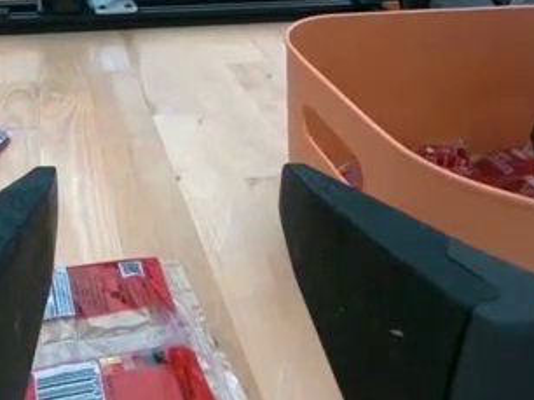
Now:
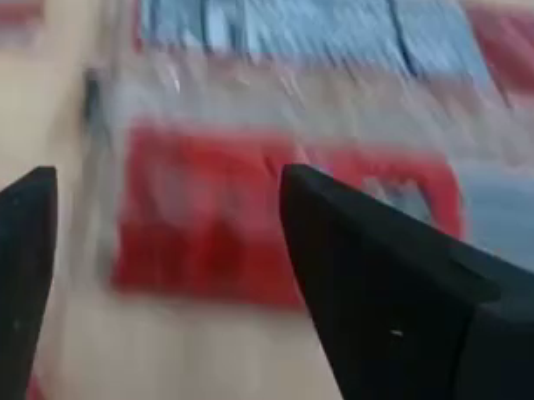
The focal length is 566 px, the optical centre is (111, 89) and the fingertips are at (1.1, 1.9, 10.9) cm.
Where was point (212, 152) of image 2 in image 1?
out of view
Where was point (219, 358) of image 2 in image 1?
out of view
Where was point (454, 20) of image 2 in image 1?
[59, 282]
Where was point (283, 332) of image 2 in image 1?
out of view
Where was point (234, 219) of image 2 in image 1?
out of view
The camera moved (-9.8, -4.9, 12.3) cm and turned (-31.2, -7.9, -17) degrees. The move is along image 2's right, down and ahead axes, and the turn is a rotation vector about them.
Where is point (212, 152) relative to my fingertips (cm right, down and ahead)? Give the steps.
Same point in image 1: out of view, so can't triangulate
Depth by eye ≈ 13.8 cm
Right of the camera = (x - centre x) × depth / focal length = (212 - 111) × 13.8 / 566 = 2.5 cm
Down from the camera = (y - centre y) × depth / focal length = (152 - 89) × 13.8 / 566 = 1.5 cm
From the fingertips = (right, down, depth) - fingertips = (2.5, 1.5, 13.8) - (1.1, 1.9, 10.9) = (1.4, -0.4, 2.9) cm
Between the fingers? no
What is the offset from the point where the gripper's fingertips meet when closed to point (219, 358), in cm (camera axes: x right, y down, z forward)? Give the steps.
Same point in image 1: out of view, so can't triangulate
Depth by eye ≈ 12.5 cm
Right of the camera = (x - centre x) × depth / focal length = (219 - 111) × 12.5 / 566 = 2.4 cm
Down from the camera = (y - centre y) × depth / focal length = (358 - 89) × 12.5 / 566 = 5.9 cm
From the fingertips = (right, down, depth) - fingertips = (2.4, 5.9, 12.5) - (1.1, 1.9, 10.9) = (1.3, 4.0, 1.6) cm
Between the fingers? no
